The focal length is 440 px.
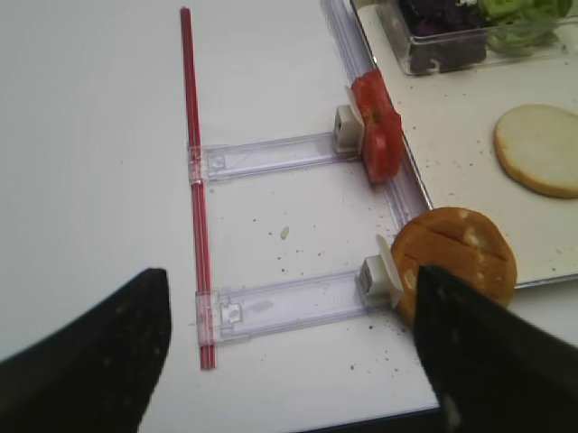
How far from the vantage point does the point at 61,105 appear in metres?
0.439

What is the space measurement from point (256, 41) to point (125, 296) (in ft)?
1.404

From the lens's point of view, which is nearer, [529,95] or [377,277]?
[377,277]

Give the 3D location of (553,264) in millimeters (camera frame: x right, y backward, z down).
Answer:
(201, -341, 53)

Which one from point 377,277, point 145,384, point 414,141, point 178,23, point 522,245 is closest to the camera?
point 145,384

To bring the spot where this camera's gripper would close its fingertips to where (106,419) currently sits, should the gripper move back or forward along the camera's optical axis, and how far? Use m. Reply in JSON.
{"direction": "back", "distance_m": 0.038}

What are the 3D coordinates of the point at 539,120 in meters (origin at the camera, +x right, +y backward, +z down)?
(0.223, -0.399, -0.067)

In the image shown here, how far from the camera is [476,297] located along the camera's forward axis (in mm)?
97

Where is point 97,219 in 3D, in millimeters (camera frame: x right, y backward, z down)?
(-161, -372, 20)

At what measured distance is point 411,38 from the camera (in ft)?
1.388

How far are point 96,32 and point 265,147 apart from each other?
9.95 inches

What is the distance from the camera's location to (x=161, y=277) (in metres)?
0.112

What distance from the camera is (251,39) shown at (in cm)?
48.5

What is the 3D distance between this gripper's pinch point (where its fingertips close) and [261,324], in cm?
21.4

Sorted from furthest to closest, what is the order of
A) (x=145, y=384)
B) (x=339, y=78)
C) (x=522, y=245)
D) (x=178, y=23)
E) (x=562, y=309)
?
1. (x=178, y=23)
2. (x=339, y=78)
3. (x=522, y=245)
4. (x=562, y=309)
5. (x=145, y=384)

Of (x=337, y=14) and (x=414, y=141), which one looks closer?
(x=414, y=141)

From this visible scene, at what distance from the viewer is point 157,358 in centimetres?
11.0

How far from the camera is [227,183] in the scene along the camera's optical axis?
388 millimetres

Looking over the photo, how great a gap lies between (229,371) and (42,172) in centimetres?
24.5

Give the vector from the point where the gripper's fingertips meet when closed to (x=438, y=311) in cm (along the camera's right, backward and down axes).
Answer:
(3.4, 1.8, -0.1)

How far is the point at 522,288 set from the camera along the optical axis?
31.3 cm

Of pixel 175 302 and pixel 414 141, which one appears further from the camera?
pixel 414 141

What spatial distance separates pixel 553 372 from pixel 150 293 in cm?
8.2

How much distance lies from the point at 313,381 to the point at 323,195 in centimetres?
14.9

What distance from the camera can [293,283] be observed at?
33.9 centimetres

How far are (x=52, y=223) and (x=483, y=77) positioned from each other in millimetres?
423

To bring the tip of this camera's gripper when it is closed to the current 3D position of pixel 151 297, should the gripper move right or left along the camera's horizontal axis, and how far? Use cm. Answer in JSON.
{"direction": "left", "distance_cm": 3.4}
